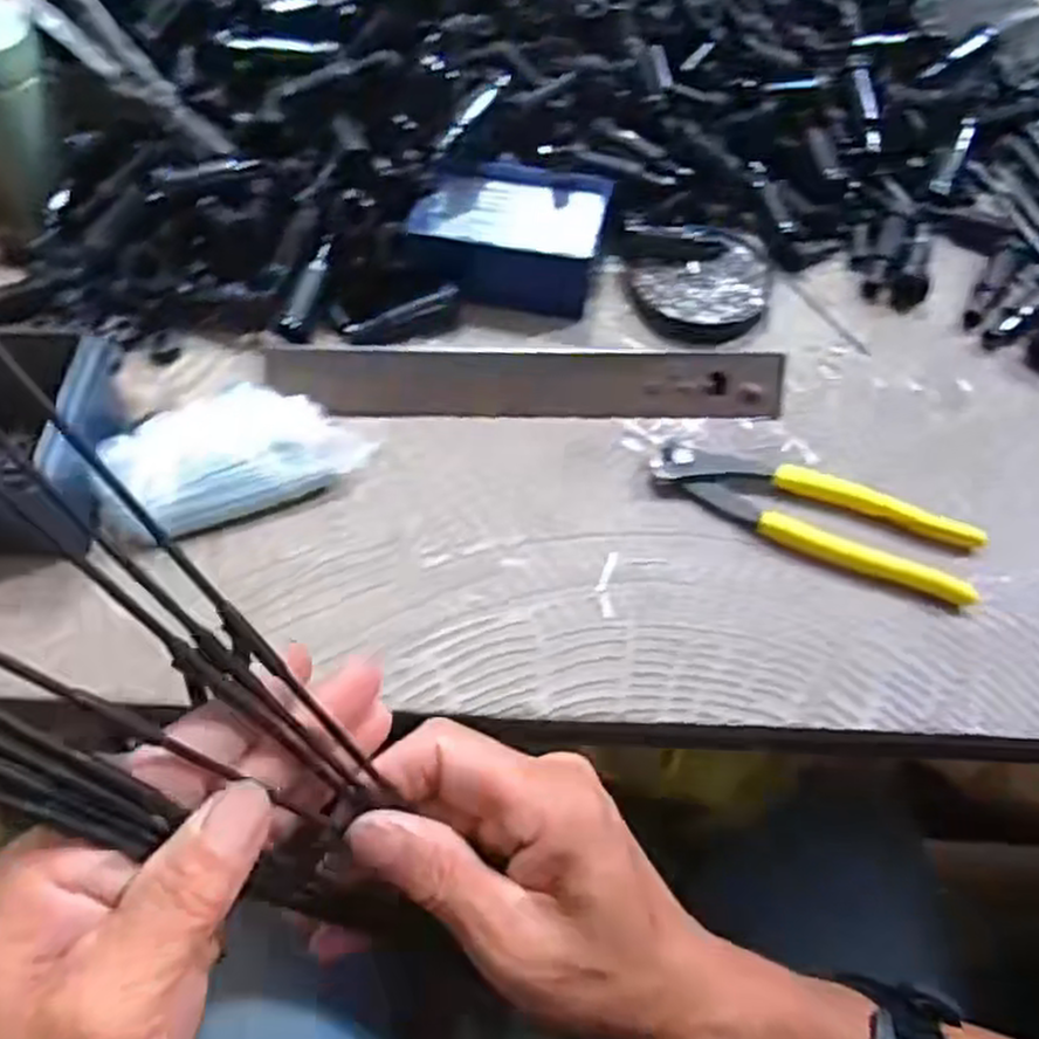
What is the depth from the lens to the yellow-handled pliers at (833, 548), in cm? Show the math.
Edges: (651, 475), (978, 593)
Physical span across the view ≈ 17.9 cm
Apparent span = √((978 - 651)² + (593 - 475)²) = 348 px
Focal length ≈ 890 px
Depth = focal length × physical span / apparent span = 890 × 17.9 / 348 = 45.8 cm
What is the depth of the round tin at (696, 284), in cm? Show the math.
Edges: (622, 281), (773, 281)
Physical span across the view ≈ 9.3 cm
Apparent span = 773 - 622 = 151 px
Depth = focal length × physical span / apparent span = 890 × 9.3 / 151 = 54.8 cm
